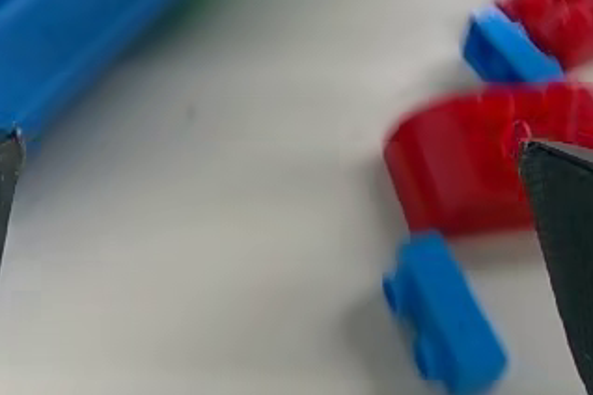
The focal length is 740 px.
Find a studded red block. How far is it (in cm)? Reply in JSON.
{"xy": [575, 19], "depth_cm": 21.4}
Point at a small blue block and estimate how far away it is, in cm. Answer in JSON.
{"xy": [500, 51], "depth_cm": 20.9}
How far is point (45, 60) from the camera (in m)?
0.182
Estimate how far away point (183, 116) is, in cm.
21.2
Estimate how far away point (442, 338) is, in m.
0.146
